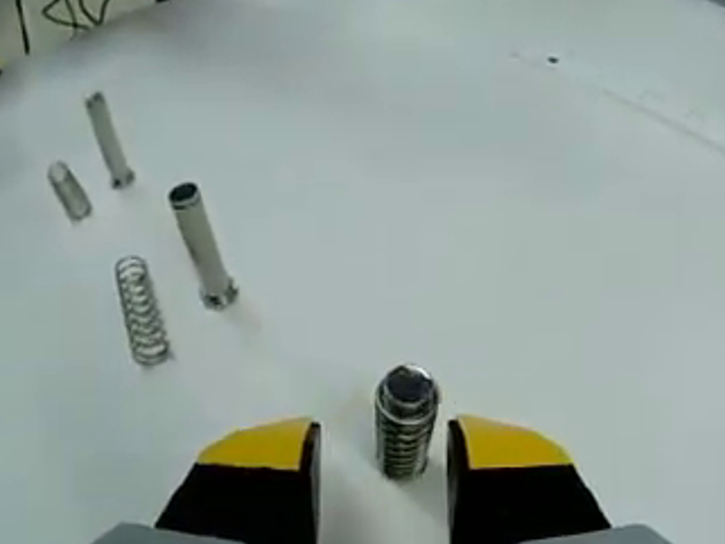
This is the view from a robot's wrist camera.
Which is nearer to the camera, would you say: the spot at pixel (35, 89) or the spot at pixel (613, 477)? Answer: For the spot at pixel (35, 89) versus the spot at pixel (613, 477), closer to the camera is the spot at pixel (613, 477).
So how far is the spot at pixel (215, 396) from the spot at pixel (163, 217) (metres)? Answer: The straight-line distance between the spot at pixel (215, 396) and the spot at pixel (163, 217) is 0.114 m.
What's the depth of the spot at pixel (468, 267) in this frame (metres)? Answer: By my estimate, the spot at pixel (468, 267) is 0.211 m from the camera.
what is distance of the spot at pixel (123, 423) to the camera
(Unit: metres) Answer: Measured from the camera, the spot at pixel (123, 423) is 0.161 m away.
how far between the spot at pixel (613, 477) and the spot at pixel (35, 89)
(Unit: metres) Answer: The distance of the spot at pixel (613, 477) from the spot at pixel (35, 89) is about 0.546 m.
As seen in the photo, which lies farther from the camera: the spot at pixel (163, 217) or the spot at pixel (215, 396)? Answer: Of the spot at pixel (163, 217) and the spot at pixel (215, 396), the one with the larger depth is the spot at pixel (163, 217).
What depth does the camera see the spot at pixel (267, 253) at (metres)? Answer: The camera sees the spot at pixel (267, 253) at a depth of 0.220 m.
